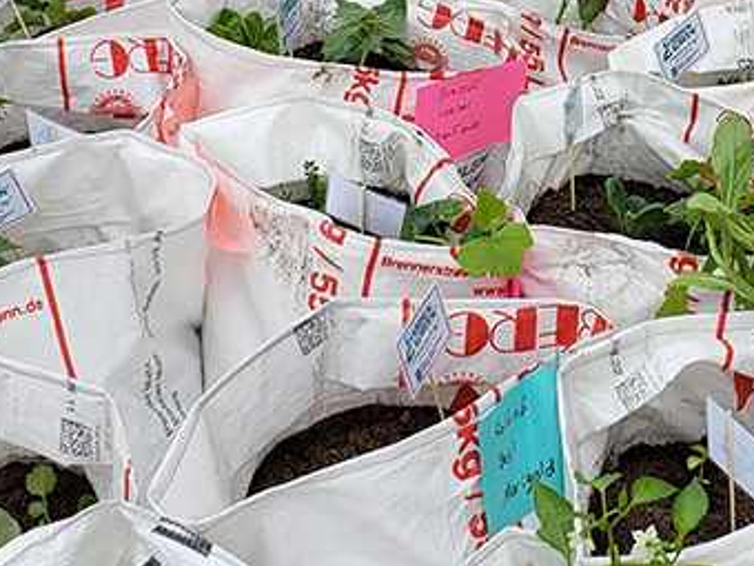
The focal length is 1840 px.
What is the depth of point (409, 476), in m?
1.633
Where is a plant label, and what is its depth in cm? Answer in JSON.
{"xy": [522, 447], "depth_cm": 160.0}
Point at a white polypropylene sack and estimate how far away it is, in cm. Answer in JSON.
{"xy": [373, 493], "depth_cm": 162.2}
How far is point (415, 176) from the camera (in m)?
1.954
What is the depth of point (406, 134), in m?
1.959
